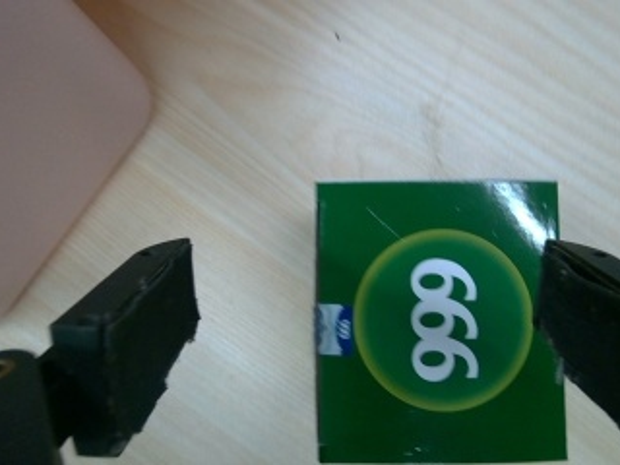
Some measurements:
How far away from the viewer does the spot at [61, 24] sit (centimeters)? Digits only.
13.2
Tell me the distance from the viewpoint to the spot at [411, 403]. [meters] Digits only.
0.123
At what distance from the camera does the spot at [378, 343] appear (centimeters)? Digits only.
12.5
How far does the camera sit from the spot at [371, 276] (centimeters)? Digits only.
12.6
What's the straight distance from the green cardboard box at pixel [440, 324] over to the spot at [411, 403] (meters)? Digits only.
0.025
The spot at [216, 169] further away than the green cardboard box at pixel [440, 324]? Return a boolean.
True
